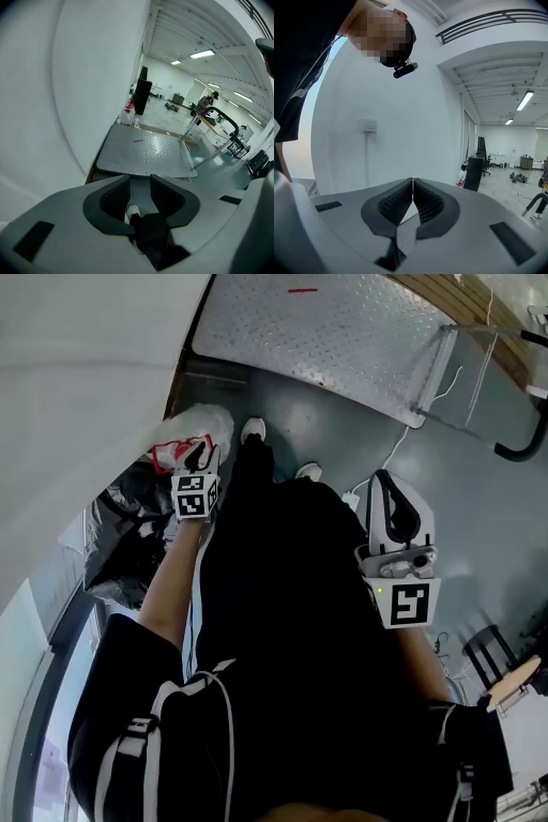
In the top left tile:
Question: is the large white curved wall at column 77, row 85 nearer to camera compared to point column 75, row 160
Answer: Yep

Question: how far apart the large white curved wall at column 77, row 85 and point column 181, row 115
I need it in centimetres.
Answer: ~439.5 centimetres

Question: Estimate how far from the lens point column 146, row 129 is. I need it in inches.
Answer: ~69.5 inches

